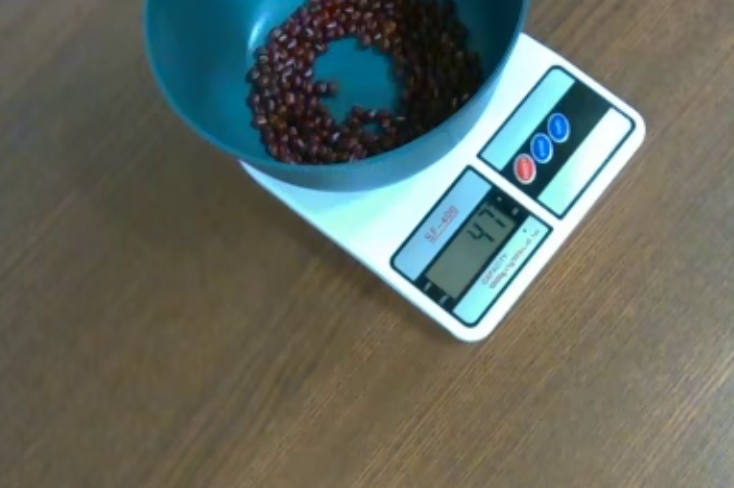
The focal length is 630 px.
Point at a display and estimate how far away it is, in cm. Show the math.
Pixel: (490, 227)
Endpoints: (441, 287), (501, 212)
Apparent size = sqrt((501 - 441)^2 + (287 - 212)^2) = 96 px
Actual size: about 5.0 cm
Depth = focal length * actual size / apparent size = 630 * 5.0 / 96 = 32.8 cm
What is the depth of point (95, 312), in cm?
35.9
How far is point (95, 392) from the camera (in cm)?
34.9
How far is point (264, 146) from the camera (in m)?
0.32
